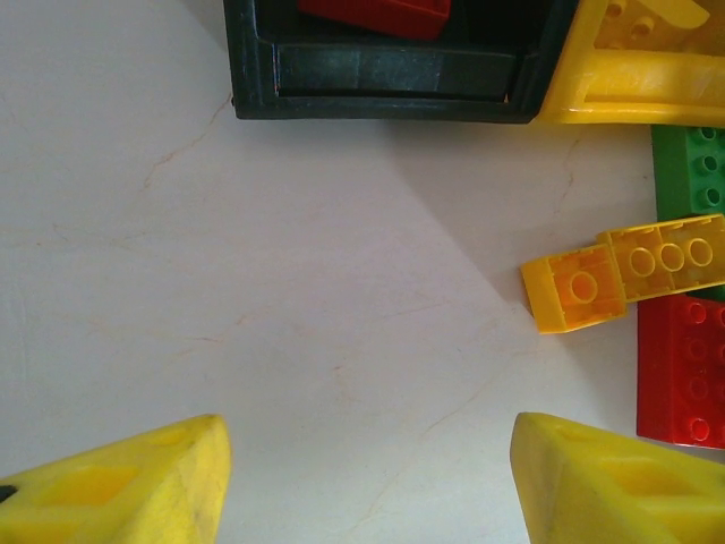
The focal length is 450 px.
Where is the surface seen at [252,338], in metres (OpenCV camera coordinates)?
(-0.043, 0.026, 0.173)

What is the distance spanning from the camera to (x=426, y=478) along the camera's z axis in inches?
6.98

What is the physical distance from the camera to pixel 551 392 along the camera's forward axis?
7.66 inches

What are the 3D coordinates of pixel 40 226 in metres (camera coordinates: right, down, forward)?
(-0.120, -0.017, 0.164)

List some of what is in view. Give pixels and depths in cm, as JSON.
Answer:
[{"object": "black container", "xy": [385, 79], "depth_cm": 16.3}, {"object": "yellow-orange lego", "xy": [629, 272], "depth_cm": 18.9}]

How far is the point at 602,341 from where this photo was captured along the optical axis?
20.4 centimetres

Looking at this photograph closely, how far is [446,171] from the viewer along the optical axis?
0.20 m

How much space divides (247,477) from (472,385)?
9.7cm

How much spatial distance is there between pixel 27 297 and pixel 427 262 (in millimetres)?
153

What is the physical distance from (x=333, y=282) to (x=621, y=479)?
0.419ft

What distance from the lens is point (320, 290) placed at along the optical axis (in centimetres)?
18.1

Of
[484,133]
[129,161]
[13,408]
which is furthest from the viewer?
[484,133]

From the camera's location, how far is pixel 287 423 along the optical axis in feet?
0.56

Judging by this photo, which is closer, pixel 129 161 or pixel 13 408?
pixel 13 408

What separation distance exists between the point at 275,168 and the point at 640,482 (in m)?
0.16

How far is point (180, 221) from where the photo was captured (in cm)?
17.5

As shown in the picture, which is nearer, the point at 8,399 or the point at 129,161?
the point at 8,399

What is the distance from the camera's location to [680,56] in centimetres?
18.2
